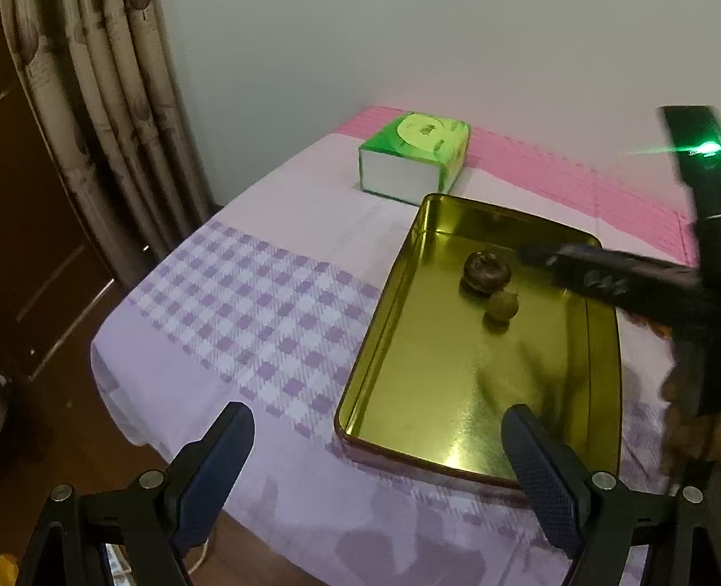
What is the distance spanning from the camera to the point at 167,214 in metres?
1.007

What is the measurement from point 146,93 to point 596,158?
43.65 inches

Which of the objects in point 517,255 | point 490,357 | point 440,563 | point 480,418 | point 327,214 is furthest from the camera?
point 327,214

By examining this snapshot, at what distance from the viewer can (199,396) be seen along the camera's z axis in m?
0.249

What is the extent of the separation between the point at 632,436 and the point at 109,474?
3.383ft

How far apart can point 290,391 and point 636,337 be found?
315mm

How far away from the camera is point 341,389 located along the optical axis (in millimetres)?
248

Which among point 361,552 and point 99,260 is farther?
point 99,260

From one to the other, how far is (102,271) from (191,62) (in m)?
0.747

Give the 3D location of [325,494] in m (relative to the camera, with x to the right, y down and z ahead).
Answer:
(-0.024, 0.130, 0.202)

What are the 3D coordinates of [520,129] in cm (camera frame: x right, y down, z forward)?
(25.5, -26.9, 48.6)

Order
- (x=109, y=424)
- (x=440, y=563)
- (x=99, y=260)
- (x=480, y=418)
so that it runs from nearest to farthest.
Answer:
(x=440, y=563), (x=480, y=418), (x=109, y=424), (x=99, y=260)

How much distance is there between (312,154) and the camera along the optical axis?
1.567 ft

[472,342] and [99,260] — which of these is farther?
[99,260]

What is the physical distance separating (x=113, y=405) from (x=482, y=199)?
46.5cm

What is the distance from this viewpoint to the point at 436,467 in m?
0.168

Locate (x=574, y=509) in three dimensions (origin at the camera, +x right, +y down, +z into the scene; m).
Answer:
(0.047, 0.047, 0.056)

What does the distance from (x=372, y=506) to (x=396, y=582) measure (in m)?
0.055

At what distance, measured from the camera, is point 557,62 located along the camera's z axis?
0.373 m

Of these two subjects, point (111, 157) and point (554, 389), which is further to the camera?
point (111, 157)

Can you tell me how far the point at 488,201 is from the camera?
39.1cm

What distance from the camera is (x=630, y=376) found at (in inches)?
9.21

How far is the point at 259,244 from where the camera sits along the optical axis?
35.4 centimetres
